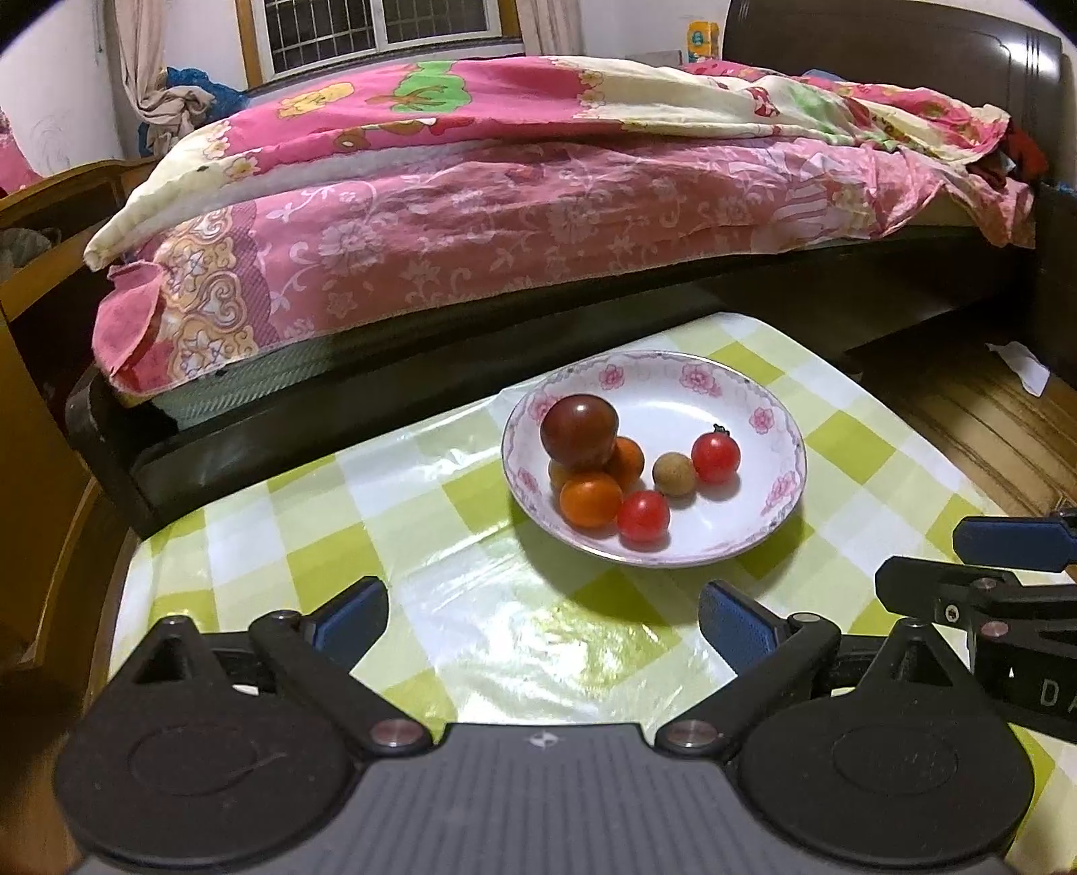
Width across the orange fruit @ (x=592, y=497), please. 1.3 in
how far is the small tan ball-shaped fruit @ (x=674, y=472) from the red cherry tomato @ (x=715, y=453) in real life 1.1 in
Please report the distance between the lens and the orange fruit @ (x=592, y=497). 10.2 in
